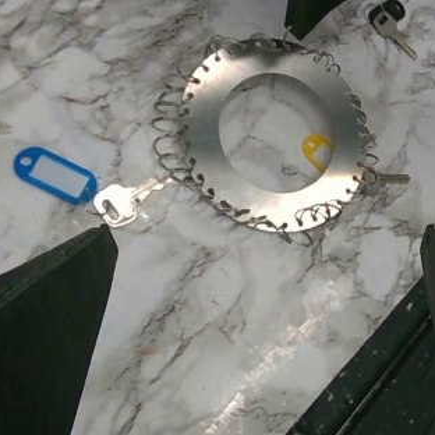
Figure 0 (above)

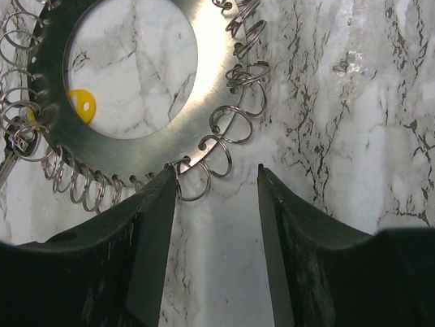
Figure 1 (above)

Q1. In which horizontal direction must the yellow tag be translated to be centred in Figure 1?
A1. right

